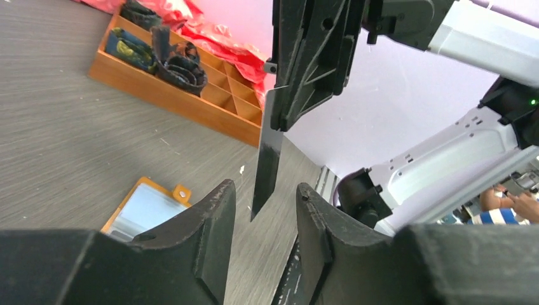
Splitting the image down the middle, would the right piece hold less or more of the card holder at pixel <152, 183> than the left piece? less
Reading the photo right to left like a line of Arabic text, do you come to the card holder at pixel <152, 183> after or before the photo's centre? after
